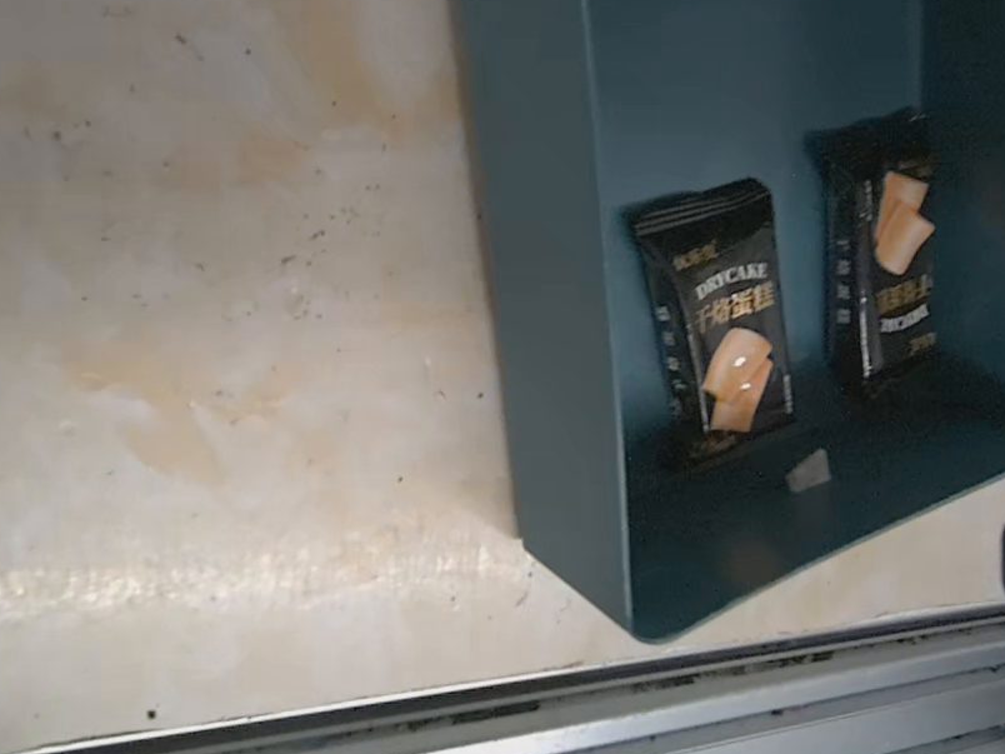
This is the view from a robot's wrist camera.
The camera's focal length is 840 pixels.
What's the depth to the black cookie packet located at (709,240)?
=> It's 260 millimetres away.
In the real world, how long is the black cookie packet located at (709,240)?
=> I make the black cookie packet located at (709,240) about 77 millimetres.
